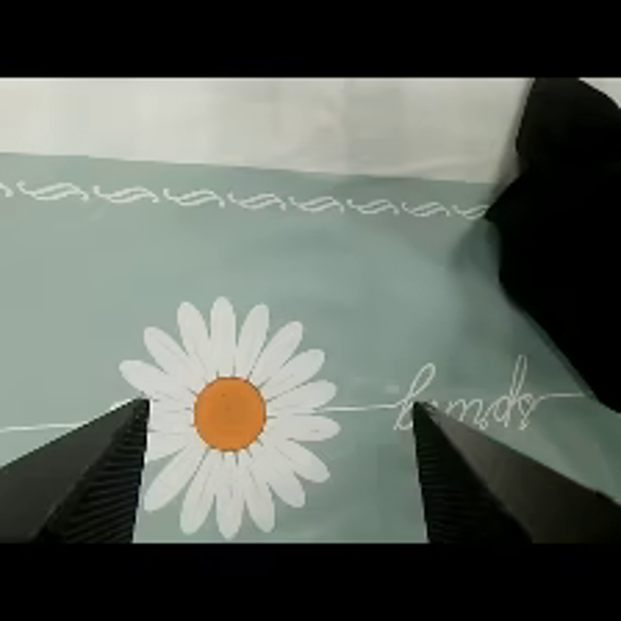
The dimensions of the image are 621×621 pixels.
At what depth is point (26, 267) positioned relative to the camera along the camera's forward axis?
1.029 feet

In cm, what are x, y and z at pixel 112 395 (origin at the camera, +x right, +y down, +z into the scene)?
(-8.4, 3.5, 31.7)

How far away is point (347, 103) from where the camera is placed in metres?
0.382

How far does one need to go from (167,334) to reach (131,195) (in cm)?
7.2

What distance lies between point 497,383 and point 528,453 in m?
0.045

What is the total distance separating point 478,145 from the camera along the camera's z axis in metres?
0.409

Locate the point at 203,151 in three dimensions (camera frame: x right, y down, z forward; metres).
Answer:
(-0.045, -0.090, 0.351)

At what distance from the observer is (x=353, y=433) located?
35.7cm

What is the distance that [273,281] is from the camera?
13.93 inches

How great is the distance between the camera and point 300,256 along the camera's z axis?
14.23 inches

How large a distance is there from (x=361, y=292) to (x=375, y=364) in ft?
0.134

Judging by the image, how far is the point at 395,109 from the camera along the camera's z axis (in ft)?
1.285

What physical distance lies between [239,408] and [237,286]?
63mm

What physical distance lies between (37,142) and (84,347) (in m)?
0.103

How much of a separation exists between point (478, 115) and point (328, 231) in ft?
0.425

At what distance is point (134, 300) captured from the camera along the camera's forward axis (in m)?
0.328

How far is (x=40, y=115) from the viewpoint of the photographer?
32.5 cm

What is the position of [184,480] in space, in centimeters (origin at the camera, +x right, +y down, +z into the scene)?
(-5.1, 7.7, 32.2)
